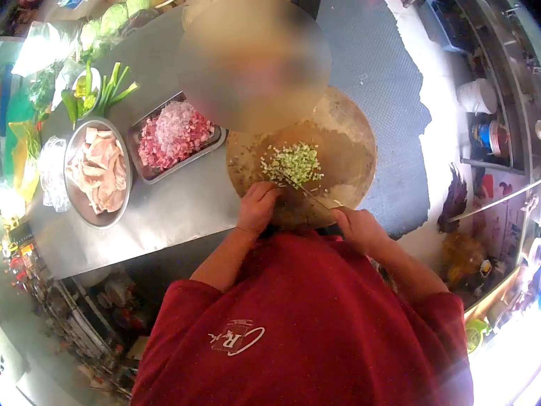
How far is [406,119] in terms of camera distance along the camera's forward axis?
1.175 metres

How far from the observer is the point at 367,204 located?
1334 millimetres

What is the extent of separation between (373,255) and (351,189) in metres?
0.185

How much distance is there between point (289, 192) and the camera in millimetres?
520

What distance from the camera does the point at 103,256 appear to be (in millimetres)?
704

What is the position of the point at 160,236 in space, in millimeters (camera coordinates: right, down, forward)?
(-374, 112, 658)

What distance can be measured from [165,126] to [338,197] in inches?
18.53

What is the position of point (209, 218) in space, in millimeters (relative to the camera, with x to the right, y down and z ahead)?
(-190, 48, 647)

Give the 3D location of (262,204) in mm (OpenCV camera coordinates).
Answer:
(-16, 4, 461)

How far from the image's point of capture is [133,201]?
640mm

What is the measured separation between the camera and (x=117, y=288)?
1.417 m

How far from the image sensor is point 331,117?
18.25 inches

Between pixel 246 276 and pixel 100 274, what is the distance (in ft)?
6.318

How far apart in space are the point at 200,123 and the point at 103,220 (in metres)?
0.467

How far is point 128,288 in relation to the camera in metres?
1.428

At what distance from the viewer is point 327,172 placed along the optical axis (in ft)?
1.647
